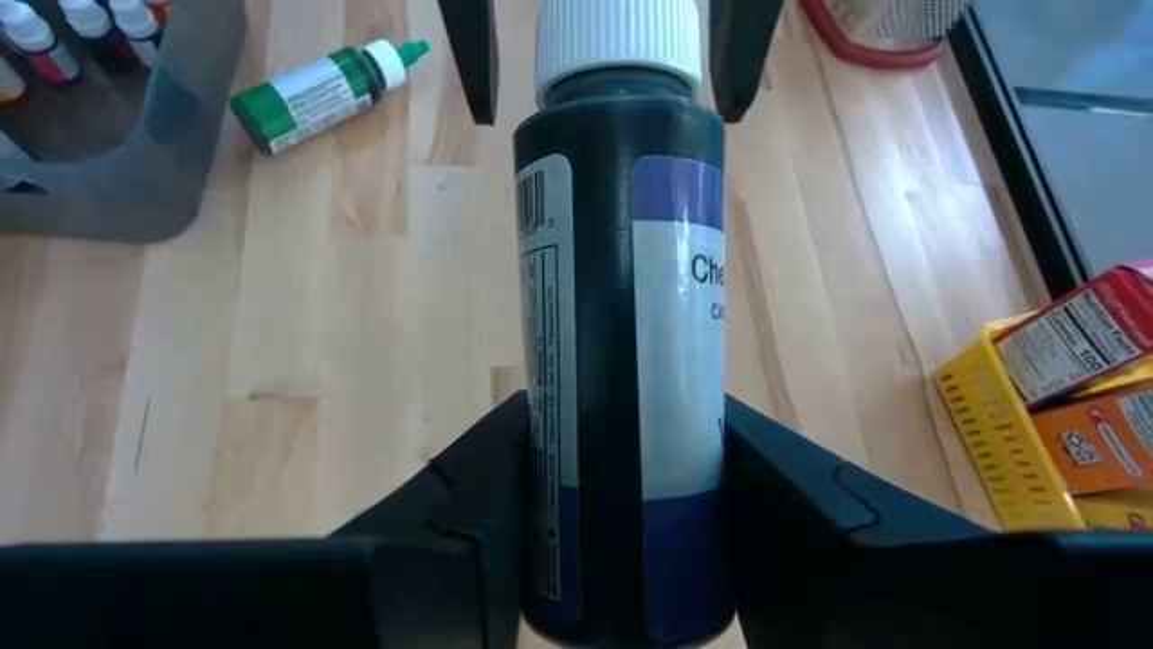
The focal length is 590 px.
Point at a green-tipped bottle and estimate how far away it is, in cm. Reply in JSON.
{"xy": [298, 105], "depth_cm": 32.3}
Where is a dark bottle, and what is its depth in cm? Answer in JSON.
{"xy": [618, 143], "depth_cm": 8.0}
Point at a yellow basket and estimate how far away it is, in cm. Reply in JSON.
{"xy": [1022, 480], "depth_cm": 32.2}
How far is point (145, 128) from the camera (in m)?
0.254
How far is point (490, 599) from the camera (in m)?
0.065
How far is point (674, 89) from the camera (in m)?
0.089
